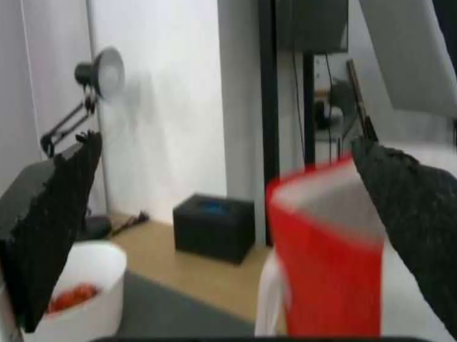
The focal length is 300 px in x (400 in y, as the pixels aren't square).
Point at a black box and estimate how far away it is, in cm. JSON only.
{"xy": [215, 227], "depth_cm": 78.8}
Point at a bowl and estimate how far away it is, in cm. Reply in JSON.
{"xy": [97, 263], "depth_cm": 70.2}
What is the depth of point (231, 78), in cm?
90.5
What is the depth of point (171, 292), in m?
0.709
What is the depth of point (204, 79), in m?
0.886
